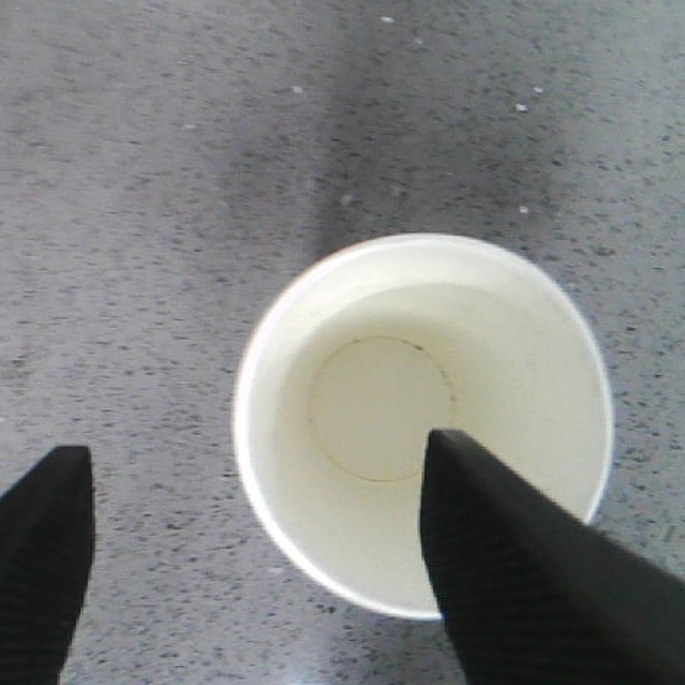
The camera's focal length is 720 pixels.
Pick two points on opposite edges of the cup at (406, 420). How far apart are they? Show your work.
Physical size ≈ 8.9 cm
Endpoints: (259, 516), (576, 312)
Size in the image = √((576 − 259)² + (516 − 312)²) = 377 px
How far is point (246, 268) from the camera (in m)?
0.312
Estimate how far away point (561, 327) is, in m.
0.178
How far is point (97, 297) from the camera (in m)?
0.313
